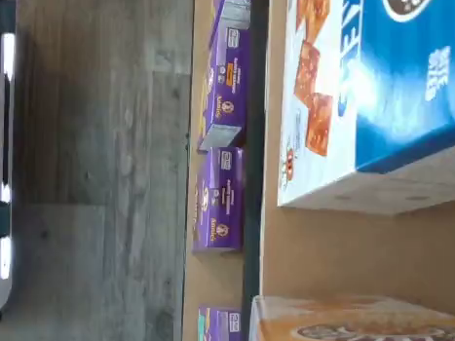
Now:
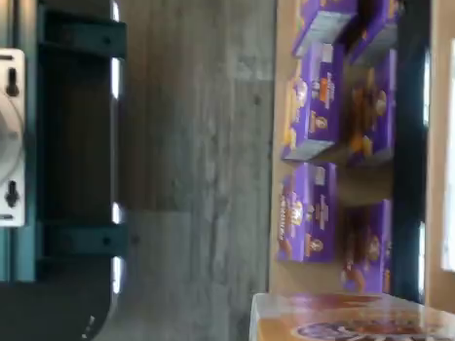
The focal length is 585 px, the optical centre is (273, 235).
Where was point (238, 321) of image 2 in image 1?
[155, 317]
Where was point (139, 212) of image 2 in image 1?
[49, 205]
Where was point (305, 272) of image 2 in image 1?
[219, 264]
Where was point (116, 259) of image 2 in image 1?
[3, 242]
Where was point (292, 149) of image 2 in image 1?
[204, 137]
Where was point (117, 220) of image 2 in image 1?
[2, 200]
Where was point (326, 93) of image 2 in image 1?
[233, 77]
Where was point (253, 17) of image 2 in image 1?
[172, 11]
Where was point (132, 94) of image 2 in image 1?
[44, 85]
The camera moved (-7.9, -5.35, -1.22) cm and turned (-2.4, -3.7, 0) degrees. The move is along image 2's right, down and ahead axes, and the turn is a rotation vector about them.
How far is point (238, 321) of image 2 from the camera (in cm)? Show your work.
Match in image 1: (155, 317)
Lens distortion: small
Corrected for the turn = (155, 317) rotated by (2.4, 3.7, 0) degrees = (194, 291)
Parallax in x = 194 − 238 = -44 px
Pixels from centre = 194 − 273 = -79 px
Depth = (focal length × move right − pixels from centre × move ahead) ÷ parallax = (585 × (-7.9) − (-79) × (-1.22)) ÷ (-44) = (-4621.5 − 96.38) ÷ (-44) = -4717.88 ÷ (-44) = 107.2 cm
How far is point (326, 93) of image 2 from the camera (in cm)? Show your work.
Match in image 1: (233, 77)
Lens distortion: small
Corrected for the turn = (233, 77) rotated by (2.4, 3.7, 0) degrees = (271, 51)
Parallax in x = 271 − 326 = -55 px
Pixels from centre = 271 − 273 = -2 px
Depth = (focal length × move right − pixels from centre × move ahead) ÷ parallax = (585 × (-7.9) − (-2) × (-1.22)) ÷ (-55) = (-4621.5 − 2.44) ÷ (-55) = -4623.94 ÷ (-55) = 84.1 cm
